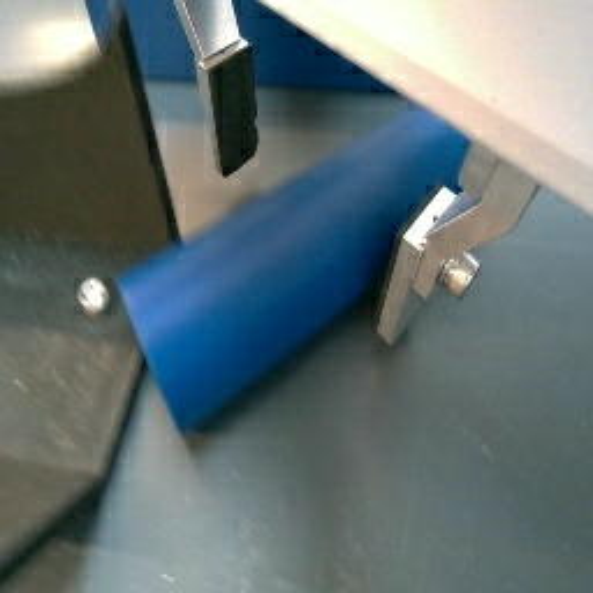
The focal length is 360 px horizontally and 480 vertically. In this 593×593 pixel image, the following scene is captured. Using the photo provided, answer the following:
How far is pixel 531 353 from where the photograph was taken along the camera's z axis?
5.23 inches

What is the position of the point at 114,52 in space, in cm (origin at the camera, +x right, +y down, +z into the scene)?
(-5.0, -5.3, 10.3)

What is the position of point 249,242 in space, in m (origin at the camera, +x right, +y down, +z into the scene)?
(-0.012, -0.012, 0.106)

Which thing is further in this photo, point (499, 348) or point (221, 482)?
point (499, 348)

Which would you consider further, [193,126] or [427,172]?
[193,126]

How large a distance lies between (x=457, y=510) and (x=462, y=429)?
0.020 metres

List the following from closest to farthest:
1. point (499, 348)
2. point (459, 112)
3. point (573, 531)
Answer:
1. point (459, 112)
2. point (573, 531)
3. point (499, 348)

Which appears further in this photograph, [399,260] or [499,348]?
[499,348]

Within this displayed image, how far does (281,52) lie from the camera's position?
211 millimetres

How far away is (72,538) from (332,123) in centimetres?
18.4

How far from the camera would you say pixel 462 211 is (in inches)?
3.87

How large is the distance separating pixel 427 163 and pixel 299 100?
11.1 centimetres

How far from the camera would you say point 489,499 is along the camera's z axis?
10.9cm

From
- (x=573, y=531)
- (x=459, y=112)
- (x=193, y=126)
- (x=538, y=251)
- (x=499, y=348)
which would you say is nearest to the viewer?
(x=459, y=112)

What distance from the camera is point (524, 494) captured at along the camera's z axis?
0.358ft

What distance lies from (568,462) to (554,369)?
0.086 feet

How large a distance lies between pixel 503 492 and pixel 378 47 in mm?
102

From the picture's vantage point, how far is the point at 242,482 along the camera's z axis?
0.111 meters

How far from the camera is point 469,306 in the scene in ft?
0.469

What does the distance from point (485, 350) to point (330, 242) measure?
70mm

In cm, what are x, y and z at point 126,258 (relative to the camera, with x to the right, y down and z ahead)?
(-6.7, -1.2, 14.7)

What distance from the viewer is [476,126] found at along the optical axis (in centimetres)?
6.6

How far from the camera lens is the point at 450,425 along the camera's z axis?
4.72 inches
